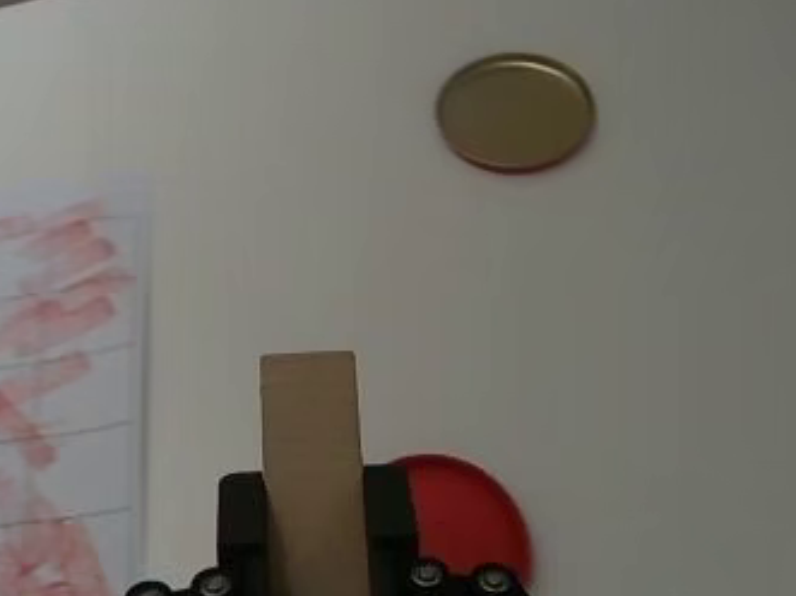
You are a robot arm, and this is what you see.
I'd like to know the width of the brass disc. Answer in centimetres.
6.7cm
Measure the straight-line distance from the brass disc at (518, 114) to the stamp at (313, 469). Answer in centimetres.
27.1cm
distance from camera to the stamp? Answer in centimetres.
16.8cm
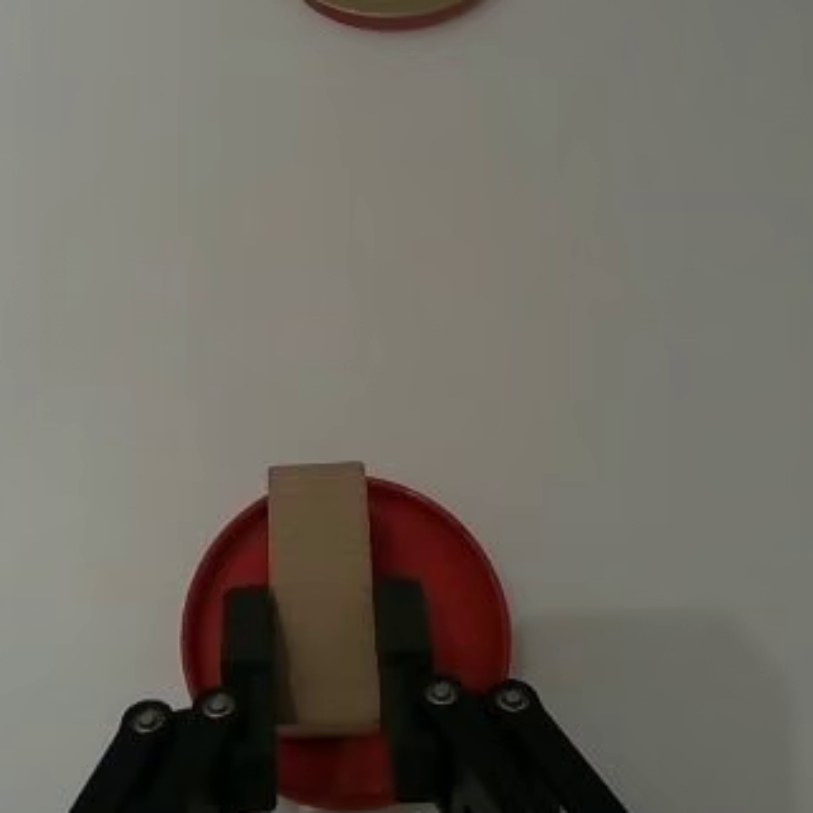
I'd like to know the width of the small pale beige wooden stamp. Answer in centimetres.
1.5cm
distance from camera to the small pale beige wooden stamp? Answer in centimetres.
15.9cm
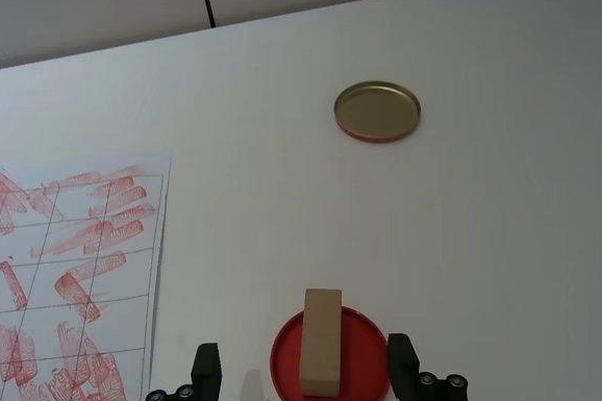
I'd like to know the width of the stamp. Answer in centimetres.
1.9cm
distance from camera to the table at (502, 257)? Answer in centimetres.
24.9cm
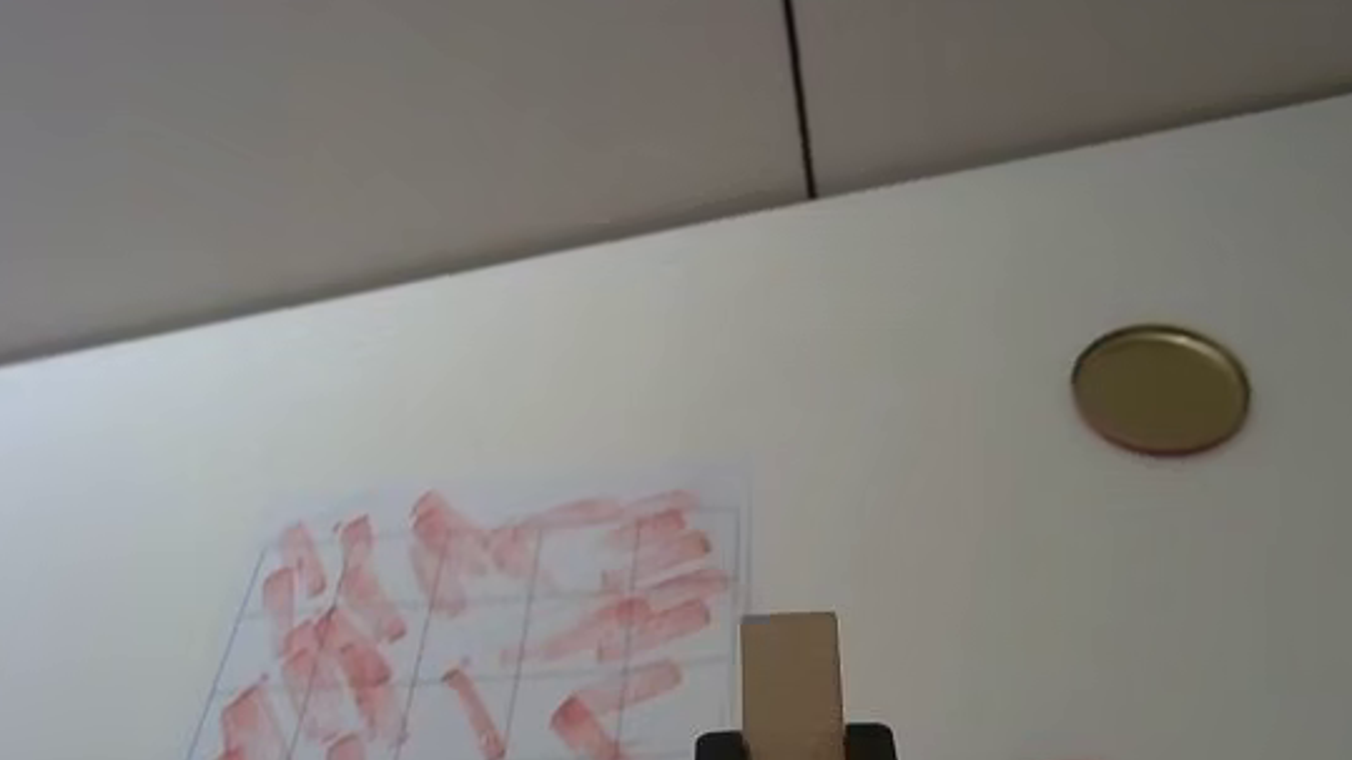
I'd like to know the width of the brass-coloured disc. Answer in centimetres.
6.6cm
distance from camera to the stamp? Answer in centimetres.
15.8cm
